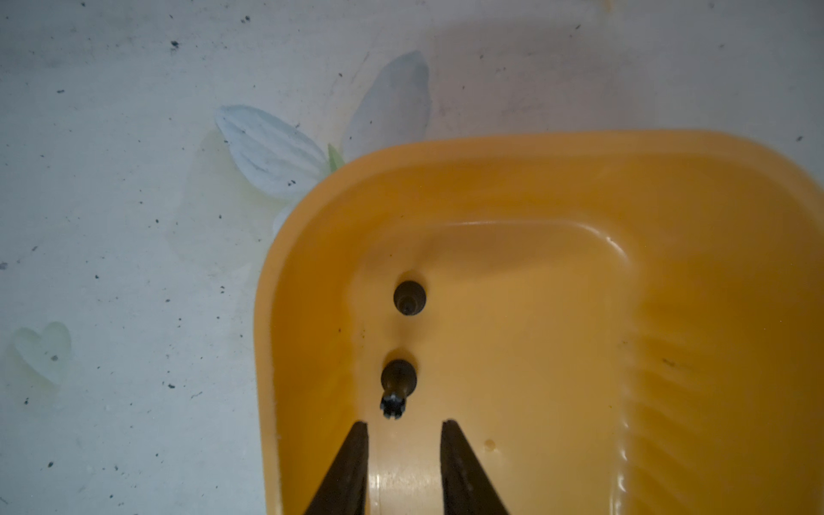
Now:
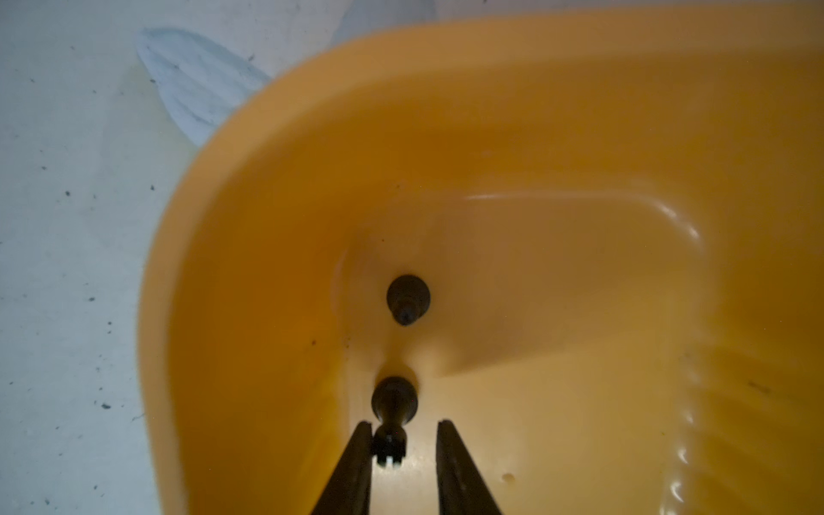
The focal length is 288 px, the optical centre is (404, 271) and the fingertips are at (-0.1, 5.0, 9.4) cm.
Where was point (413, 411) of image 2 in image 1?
[413, 386]
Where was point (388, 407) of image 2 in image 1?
[394, 377]
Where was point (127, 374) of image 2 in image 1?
[190, 360]
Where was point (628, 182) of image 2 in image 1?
[567, 213]
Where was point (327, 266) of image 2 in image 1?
[349, 273]
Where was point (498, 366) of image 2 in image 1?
[479, 350]
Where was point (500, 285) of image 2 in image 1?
[478, 287]
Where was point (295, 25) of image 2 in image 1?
[329, 104]
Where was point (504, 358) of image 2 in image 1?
[483, 344]
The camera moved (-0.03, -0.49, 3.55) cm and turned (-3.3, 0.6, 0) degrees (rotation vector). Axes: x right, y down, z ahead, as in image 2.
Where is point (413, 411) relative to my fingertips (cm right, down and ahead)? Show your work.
In image 1: (413, 386)
Lens distortion: small
Corrected for the turn = (413, 386) rotated by (3.3, -0.6, 0) degrees = (410, 367)
Disparity in y = 367 - 411 = -44 px
Pixels from centre = 367 - 271 = 96 px
Depth = (focal length * move down - pixels from centre * move ahead) / disparity = (288 * (-0.49) - 96 * 3.55) / (-44) = (-141.12 - 340.8) / (-44) = -481.92 / (-44) = 11.0 cm
Right of the camera ≈ 0.3 cm
Down from the camera ≈ 5.0 cm
Offset = (right, down, depth) - fingertips = (0.3, 5.0, 11.0) - (-0.1, 5.0, 9.4) = (0.4, 0.0, 1.6) cm
Between the fingers? maybe
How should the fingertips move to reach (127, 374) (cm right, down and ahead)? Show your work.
In image 1: (190, 360)
Lens distortion: small
Corrected for the turn = (190, 360) rotated by (3.3, -0.6, 0) degrees = (189, 343)
Disparity in x = 189 - 127 = 62 px
Pixels from centre = 189 - 404 = -215 px
Depth = (focal length * move right - pixels from centre * move ahead) / disparity = (288 * (-0.03) - (-215) * 3.55) / 62 = (-8.64 - (-763.25)) / 62 = 754.61 / 62 = 12.2 cm
Right of the camera ≈ -11.7 cm
Down from the camera ≈ 4.0 cm
Offset = (right, down, depth) - fingertips = (-11.7, 4.0, 12.2) - (-0.1, 5.0, 9.4) = (-11.6, -1.0, 2.8) cm
Between the fingers? no
